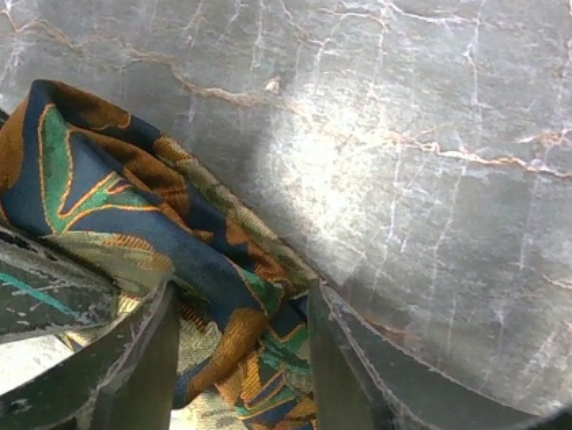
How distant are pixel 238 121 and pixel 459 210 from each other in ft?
0.216

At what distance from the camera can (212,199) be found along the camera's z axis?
0.168 m

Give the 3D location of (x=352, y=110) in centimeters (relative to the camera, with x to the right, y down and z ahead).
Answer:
(1.7, -2.7, 15.8)

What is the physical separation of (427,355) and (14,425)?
11.4 cm

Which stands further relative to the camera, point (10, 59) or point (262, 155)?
point (10, 59)

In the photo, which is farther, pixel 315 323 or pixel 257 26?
pixel 257 26

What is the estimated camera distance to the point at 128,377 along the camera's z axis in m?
0.086

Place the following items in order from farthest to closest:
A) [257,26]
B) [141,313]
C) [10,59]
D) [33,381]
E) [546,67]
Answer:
[10,59]
[257,26]
[546,67]
[141,313]
[33,381]

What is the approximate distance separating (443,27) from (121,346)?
0.109m

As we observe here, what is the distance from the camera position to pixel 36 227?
13.1 cm

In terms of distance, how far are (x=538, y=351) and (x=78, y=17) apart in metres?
0.167

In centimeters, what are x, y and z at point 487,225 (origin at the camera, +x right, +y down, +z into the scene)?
(4.9, 0.3, 14.7)

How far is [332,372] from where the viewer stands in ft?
0.347

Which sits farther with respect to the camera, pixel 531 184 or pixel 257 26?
pixel 257 26

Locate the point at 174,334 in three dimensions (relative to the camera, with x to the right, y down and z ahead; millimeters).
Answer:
(-24, 26, 127)

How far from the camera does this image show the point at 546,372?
14.4cm

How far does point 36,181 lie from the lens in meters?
0.130

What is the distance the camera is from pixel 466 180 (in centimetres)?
14.9

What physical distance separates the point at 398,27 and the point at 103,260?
9.4cm

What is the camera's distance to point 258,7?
16.6 cm

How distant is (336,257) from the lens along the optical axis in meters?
0.161

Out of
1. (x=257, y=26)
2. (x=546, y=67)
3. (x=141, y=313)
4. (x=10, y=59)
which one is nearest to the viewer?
(x=141, y=313)

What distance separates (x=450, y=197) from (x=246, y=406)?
0.246ft
